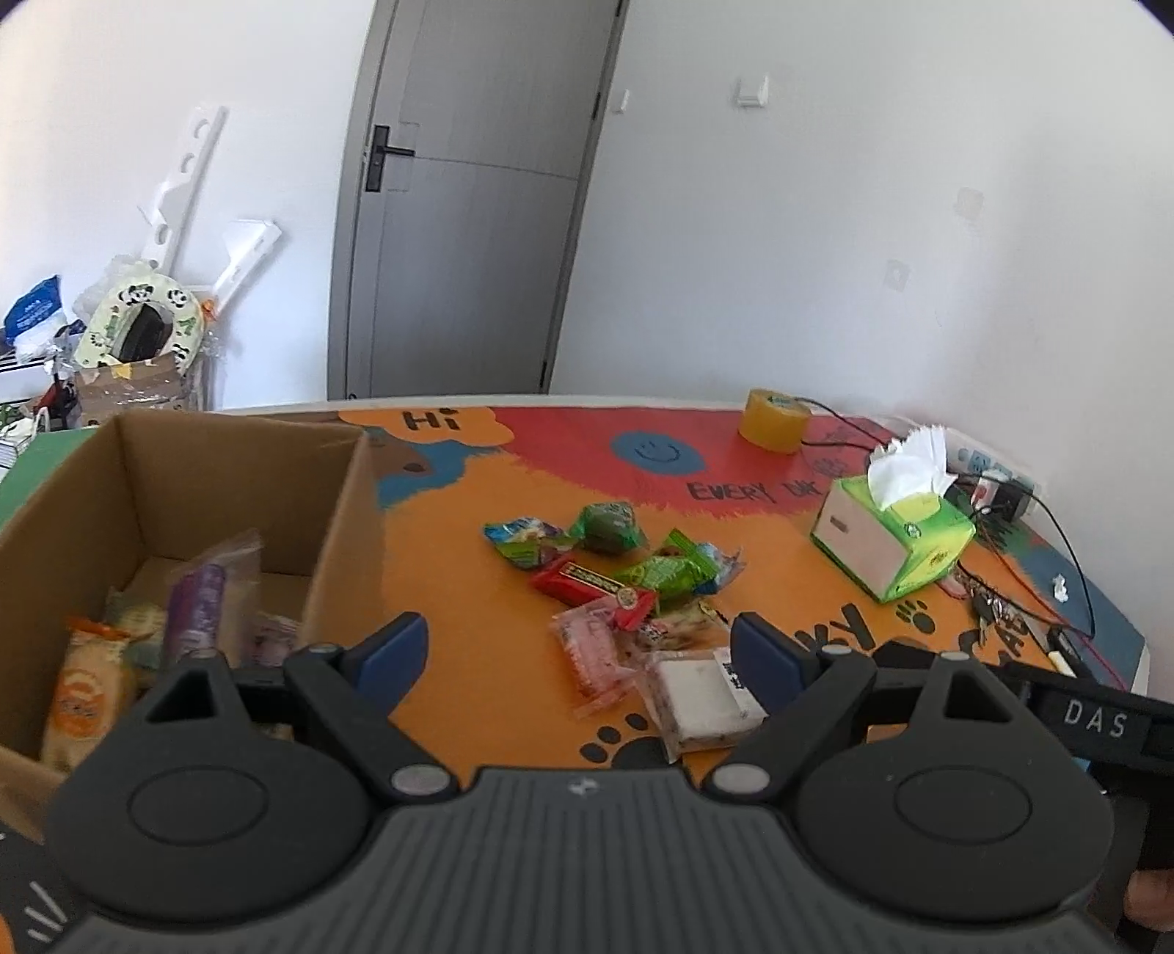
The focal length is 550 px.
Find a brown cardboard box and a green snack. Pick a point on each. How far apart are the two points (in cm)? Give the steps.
Brown cardboard box: at (156, 488), depth ≈ 23.2 cm
Green snack: at (605, 528), depth ≈ 34.7 cm
Gap across the image ≈ 24.8 cm
Depth gap = 34.7 - 23.2 = 11.5 cm
Total distance = √(gap across the image² + depth gap²) = √(24.8² + 11.5²) = 27.3 cm
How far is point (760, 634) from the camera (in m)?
0.12
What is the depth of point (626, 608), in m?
0.30
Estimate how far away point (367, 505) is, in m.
0.23
